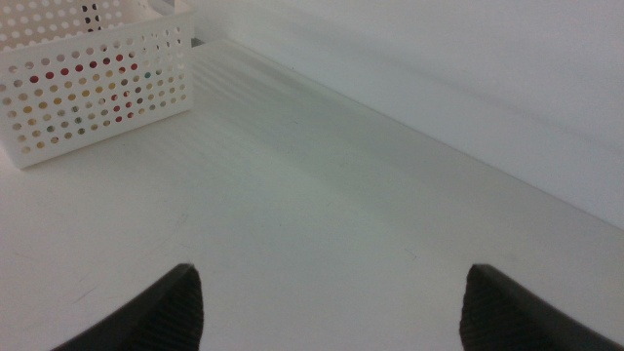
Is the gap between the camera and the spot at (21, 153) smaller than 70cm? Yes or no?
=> yes
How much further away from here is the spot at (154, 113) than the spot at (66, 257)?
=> about 18.2cm
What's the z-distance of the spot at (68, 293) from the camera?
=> about 38.9cm
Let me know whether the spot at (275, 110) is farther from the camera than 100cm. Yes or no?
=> no
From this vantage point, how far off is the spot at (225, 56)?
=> about 81.3cm
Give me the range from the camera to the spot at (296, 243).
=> about 46.0cm
